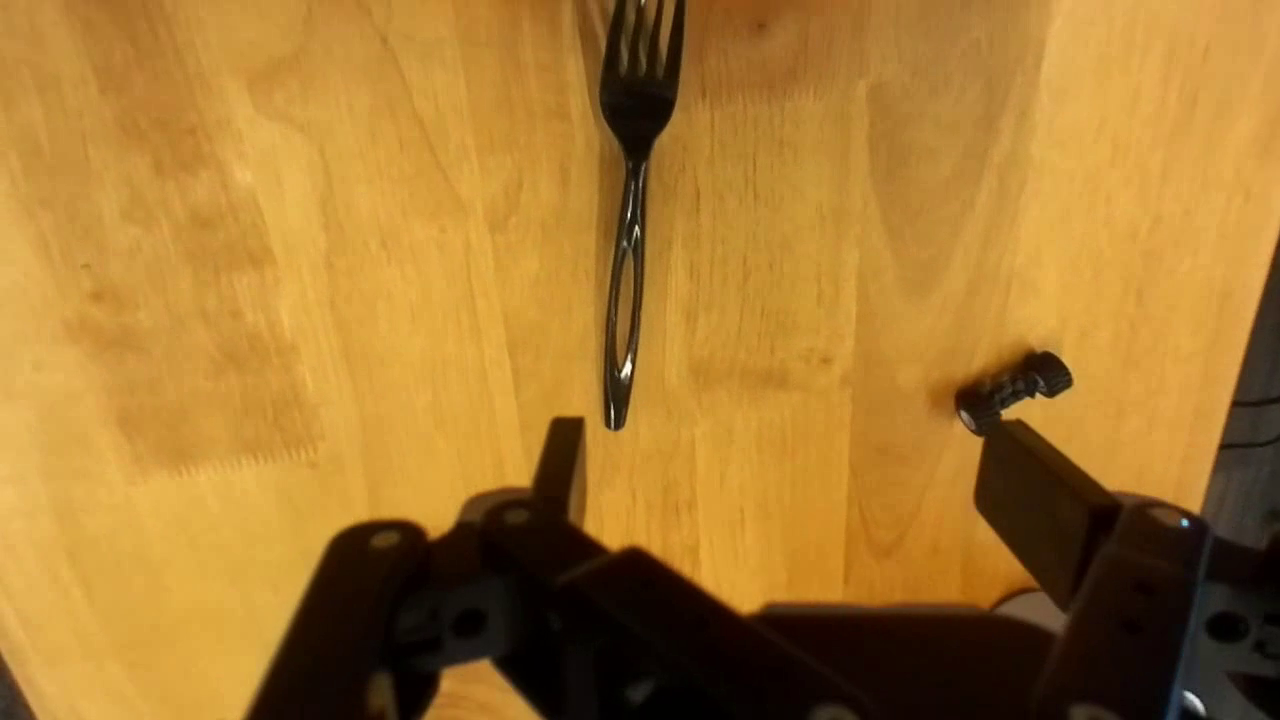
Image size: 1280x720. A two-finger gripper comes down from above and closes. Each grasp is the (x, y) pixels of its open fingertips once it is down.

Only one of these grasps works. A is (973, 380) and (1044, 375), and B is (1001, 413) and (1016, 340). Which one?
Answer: B

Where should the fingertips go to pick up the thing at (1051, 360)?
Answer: [[994, 357], [1011, 411]]

